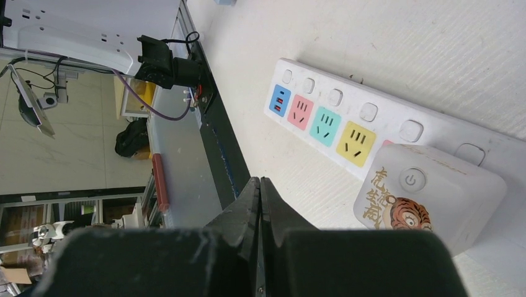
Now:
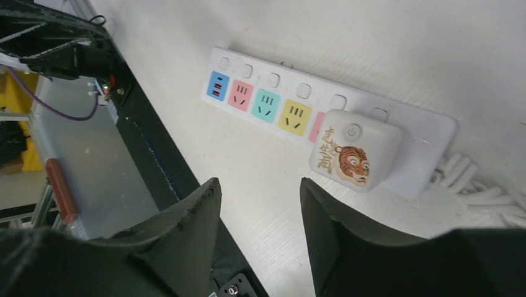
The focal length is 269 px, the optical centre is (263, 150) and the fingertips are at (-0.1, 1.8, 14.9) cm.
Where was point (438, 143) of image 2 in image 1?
out of view
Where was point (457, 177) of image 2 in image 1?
out of view
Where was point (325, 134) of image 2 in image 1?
[375, 176]
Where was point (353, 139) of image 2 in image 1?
[412, 189]
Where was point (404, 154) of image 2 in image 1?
[508, 216]
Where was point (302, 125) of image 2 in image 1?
[363, 154]
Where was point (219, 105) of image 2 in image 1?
[279, 121]
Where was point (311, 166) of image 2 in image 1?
[355, 213]
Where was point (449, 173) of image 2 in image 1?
out of view
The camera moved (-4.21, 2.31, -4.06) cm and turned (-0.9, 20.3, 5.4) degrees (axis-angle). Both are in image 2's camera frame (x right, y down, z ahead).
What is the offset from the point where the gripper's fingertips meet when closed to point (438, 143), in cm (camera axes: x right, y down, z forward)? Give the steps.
Same point in image 1: out of view, so can't triangulate
Depth by eye ≈ 22.8 cm
Right of the camera ≈ 15.0 cm
Down from the camera ≈ -0.6 cm
From the fingertips = (right, down, depth) - fingertips = (15.0, -0.6, 22.8) - (-0.1, 1.8, 14.9) = (15.1, -2.4, 7.9) cm
Would the fingertips close on that exact spot? no
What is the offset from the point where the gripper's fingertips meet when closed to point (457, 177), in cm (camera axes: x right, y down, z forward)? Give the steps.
Same point in image 1: out of view, so can't triangulate
Depth by eye ≈ 22.2 cm
Right of the camera ≈ 16.2 cm
Down from the camera ≈ 2.2 cm
From the fingertips = (right, down, depth) - fingertips = (16.2, 2.2, 22.2) - (-0.1, 1.8, 14.9) = (16.3, 0.4, 7.3) cm
Would the fingertips close on that exact spot? no
